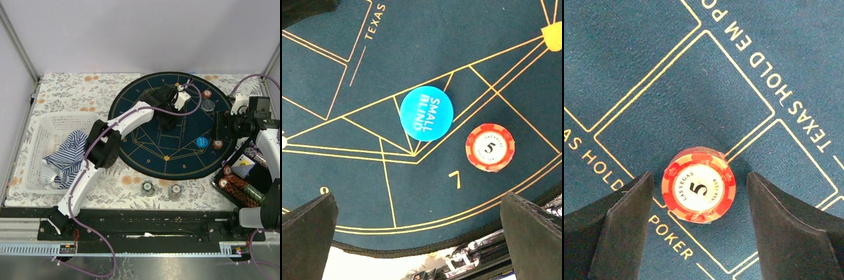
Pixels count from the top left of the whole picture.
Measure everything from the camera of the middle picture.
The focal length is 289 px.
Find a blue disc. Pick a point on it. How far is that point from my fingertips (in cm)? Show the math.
Where the fingertips would meet: pixel (417, 198), depth ≈ 14.9 cm
Blue disc: pixel (426, 113), depth ≈ 26.4 cm
Ahead = object depth − fingertip depth = 26.4 − 14.9 = 11.5 cm
Right of the fingertips ≈ 0.7 cm
Down from the fingertips ≈ -6.4 cm
Straight-line distance = √(ahead² + right² + down²) = √(11.5² + 0.7² + (-6.4)²) = 13.2 cm
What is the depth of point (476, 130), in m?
0.244
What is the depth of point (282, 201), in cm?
32.5
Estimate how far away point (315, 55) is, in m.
0.290
